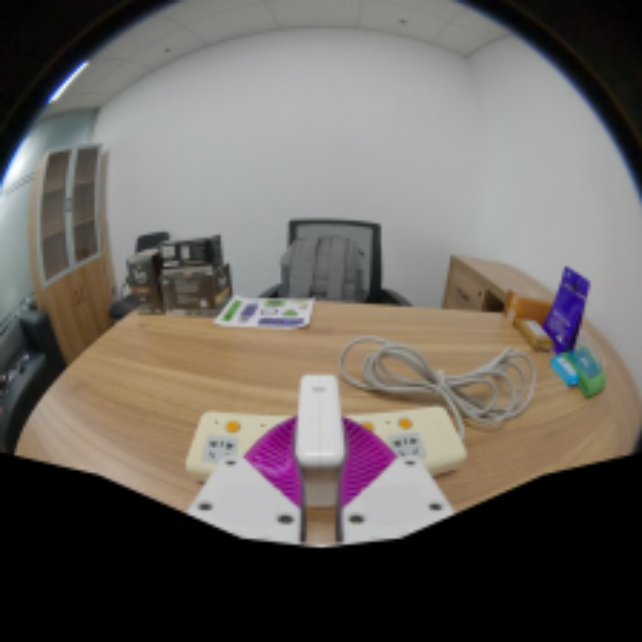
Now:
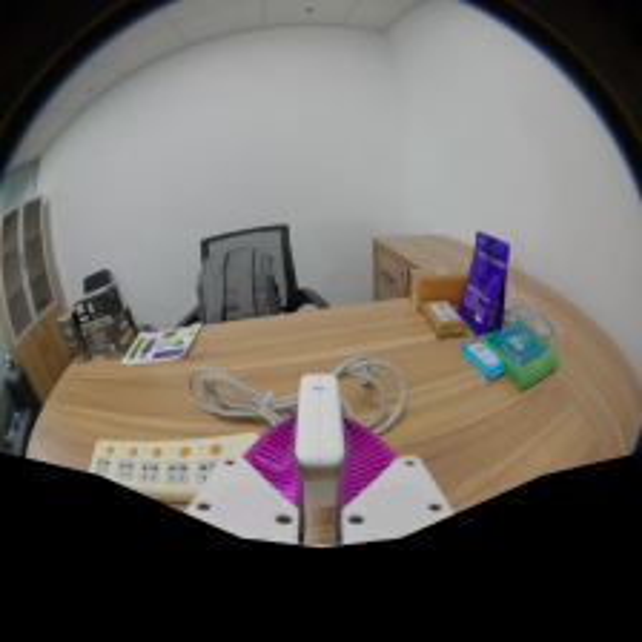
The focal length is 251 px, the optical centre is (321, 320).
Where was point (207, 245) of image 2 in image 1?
[295, 227]
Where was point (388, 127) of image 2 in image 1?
[471, 151]
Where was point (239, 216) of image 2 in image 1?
[321, 207]
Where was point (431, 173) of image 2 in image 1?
[506, 203]
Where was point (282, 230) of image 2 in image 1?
[374, 228]
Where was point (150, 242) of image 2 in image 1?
[222, 213]
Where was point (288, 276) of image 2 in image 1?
[373, 274]
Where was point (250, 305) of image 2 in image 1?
[339, 293]
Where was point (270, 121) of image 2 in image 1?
[364, 121]
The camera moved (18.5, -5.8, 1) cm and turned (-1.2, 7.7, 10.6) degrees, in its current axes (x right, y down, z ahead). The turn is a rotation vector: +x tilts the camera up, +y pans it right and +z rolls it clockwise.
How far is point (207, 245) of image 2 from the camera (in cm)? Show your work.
Same point in image 1: (295, 227)
Lens distortion: too large to triangulate
Depth ≈ 100.4 cm
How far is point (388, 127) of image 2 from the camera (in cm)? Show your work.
Same point in image 1: (471, 151)
Lens distortion: too large to triangulate
Depth ≈ 123.3 cm
